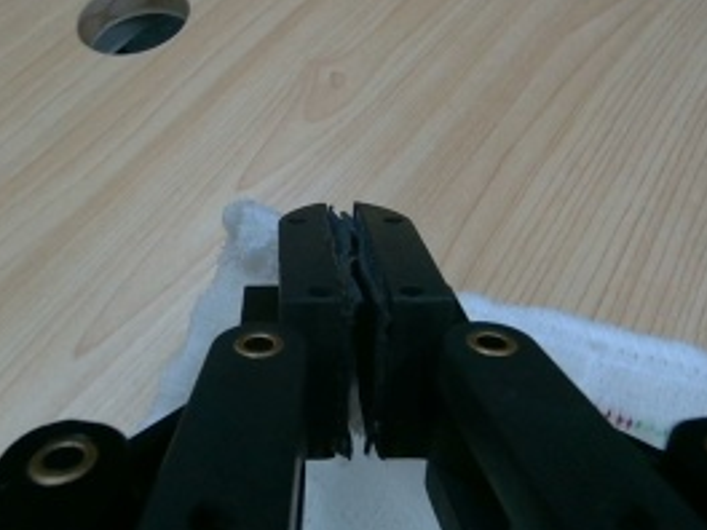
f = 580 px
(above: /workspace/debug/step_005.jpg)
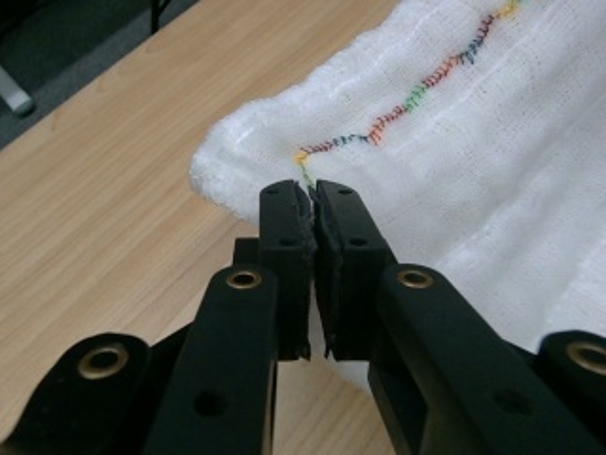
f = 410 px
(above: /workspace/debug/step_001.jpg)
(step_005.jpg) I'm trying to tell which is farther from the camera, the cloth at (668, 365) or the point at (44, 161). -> the point at (44, 161)
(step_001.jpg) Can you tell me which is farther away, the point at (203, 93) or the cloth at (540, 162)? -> the point at (203, 93)
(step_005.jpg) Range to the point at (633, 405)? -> about 16.5 cm
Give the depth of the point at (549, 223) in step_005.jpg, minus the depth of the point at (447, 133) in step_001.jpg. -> 5.8 cm
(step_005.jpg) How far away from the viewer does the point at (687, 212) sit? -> about 19.9 cm
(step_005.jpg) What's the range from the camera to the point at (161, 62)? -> about 23.4 cm
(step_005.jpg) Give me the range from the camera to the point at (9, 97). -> about 22.4 cm
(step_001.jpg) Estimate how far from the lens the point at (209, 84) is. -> about 27.5 cm
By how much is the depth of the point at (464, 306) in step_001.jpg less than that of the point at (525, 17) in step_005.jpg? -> 18.1 cm
